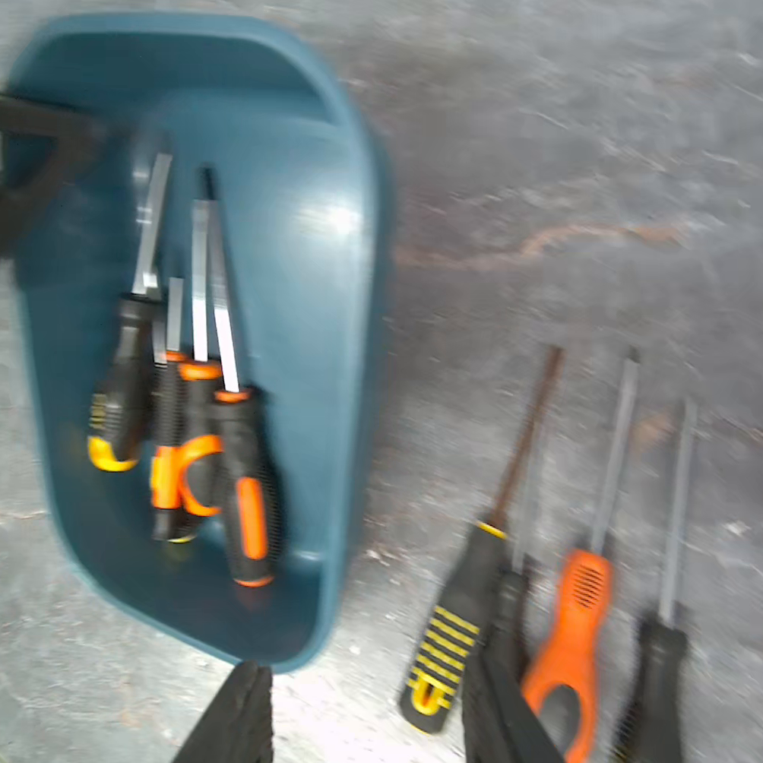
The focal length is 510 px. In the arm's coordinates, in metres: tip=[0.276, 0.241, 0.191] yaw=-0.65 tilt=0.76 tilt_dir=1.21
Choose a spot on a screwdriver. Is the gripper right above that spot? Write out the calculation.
Screwdriver: pixel (649, 737)
Going straight down, the gripper lands at: (461, 612)
Error right in the picture: about 0.075 m
Error up in the picture: about -0.043 m
Picture right, in the arm's axes = (cos(yaw), sin(yaw)) = (cos(-0.65), sin(-0.65)) = (0.796, -0.605)
Picture up, in the arm's axes = (-sin(yaw), cos(yaw)) = (0.605, 0.796)
Move = error right * picture right + error up * picture up = 0.075 * (0.796, -0.605) + (-0.043) * (0.605, 0.796) = (0.034, -0.080) m
New position = tip + move = (0.276, 0.241) + (0.034, -0.080) = (0.310, 0.161) m
Distance to move = sqrt(0.034^2 + (-0.080)^2) = 0.087 m
Lined up (within 0.02 m)? 0.087 >= 0.02, so no
